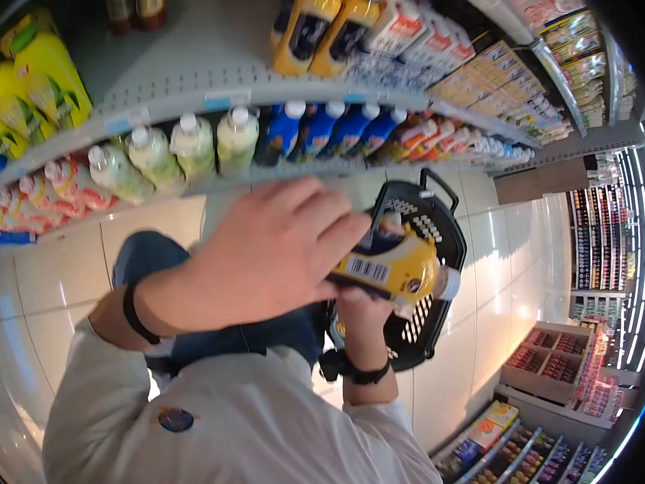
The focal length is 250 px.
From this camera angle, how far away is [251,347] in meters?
0.457

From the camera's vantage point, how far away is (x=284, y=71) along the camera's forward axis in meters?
0.355

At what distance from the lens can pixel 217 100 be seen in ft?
1.109

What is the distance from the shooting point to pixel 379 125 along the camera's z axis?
1.948 feet

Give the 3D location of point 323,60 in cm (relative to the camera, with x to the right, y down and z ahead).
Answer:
(1.1, -32.1, 35.5)

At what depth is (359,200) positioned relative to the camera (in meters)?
1.058

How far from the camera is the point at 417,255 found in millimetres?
196

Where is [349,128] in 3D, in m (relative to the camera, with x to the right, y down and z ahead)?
(0.072, -0.288, 0.581)

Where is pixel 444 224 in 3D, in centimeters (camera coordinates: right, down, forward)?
(37.8, -5.8, 70.5)

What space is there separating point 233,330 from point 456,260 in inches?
26.19

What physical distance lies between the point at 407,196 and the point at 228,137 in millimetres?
476

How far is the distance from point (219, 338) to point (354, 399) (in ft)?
0.942

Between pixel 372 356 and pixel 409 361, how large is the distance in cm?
43.6

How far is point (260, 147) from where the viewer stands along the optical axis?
1.930ft

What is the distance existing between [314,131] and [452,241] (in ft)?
1.706

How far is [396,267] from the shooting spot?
19.0cm

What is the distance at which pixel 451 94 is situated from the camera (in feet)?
1.620
